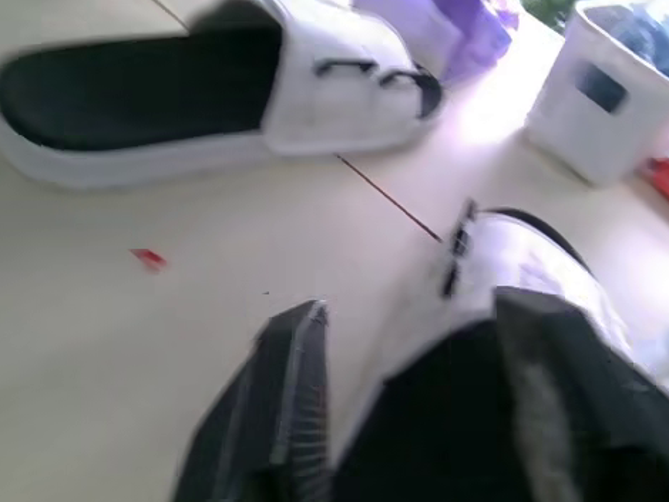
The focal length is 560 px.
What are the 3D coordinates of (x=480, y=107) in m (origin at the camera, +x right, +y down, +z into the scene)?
(0.111, -0.109, 0.419)

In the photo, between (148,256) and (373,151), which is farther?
(373,151)

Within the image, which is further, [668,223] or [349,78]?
[668,223]

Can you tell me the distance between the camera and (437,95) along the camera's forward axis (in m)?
0.356

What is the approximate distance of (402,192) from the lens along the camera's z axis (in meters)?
0.319

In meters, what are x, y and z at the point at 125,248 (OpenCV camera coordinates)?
(-0.087, -0.001, 0.236)

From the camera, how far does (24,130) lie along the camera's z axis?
8.99 inches

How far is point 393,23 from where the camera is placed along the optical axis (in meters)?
0.389

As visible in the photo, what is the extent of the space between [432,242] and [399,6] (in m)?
0.179

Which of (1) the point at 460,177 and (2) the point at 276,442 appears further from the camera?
(1) the point at 460,177

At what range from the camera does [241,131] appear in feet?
0.902

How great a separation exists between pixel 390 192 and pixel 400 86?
0.198ft

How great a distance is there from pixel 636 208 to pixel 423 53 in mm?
195

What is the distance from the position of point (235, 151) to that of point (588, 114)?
0.766 ft

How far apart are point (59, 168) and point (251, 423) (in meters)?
0.208

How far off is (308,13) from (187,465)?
0.258m

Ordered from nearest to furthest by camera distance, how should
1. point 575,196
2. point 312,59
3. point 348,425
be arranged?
point 348,425, point 312,59, point 575,196

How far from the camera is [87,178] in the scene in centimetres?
24.6

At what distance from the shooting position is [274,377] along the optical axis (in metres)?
0.073

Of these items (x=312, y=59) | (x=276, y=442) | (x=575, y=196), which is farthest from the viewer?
(x=575, y=196)

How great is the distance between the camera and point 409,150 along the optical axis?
1.143 feet

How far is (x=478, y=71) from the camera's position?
424mm

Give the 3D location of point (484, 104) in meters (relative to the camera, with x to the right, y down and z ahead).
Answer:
(0.116, -0.113, 0.425)
